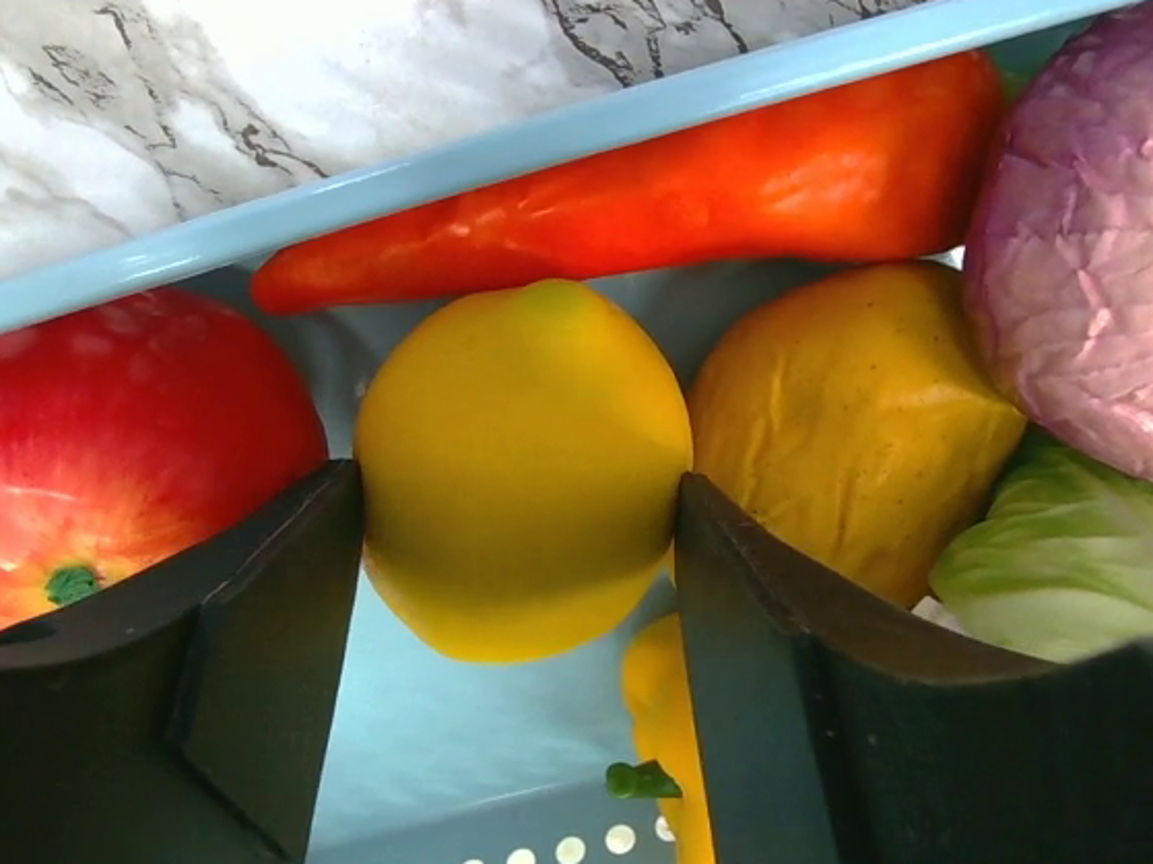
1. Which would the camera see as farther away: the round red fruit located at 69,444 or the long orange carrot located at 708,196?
the long orange carrot
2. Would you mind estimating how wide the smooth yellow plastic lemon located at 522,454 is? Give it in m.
0.056 m
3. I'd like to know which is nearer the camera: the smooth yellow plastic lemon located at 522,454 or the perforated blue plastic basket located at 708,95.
the perforated blue plastic basket
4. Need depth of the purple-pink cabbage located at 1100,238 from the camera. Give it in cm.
10.6 cm
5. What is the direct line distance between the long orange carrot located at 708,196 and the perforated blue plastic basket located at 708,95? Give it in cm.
5.2 cm
